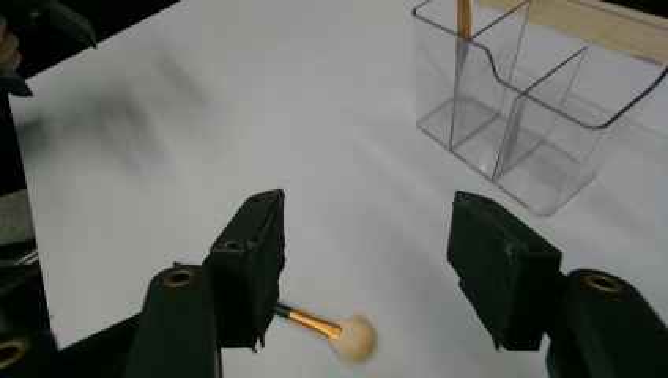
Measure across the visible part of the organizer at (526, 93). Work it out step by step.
Physical span ~ 11.8 cm
Edges: (459, 155), (550, 28)
Span in pixels = sqrt((550 - 459)**2 + (155 - 28)**2) = 156 px
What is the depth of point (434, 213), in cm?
24.7
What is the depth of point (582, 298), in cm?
6.1
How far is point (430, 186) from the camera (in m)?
0.259
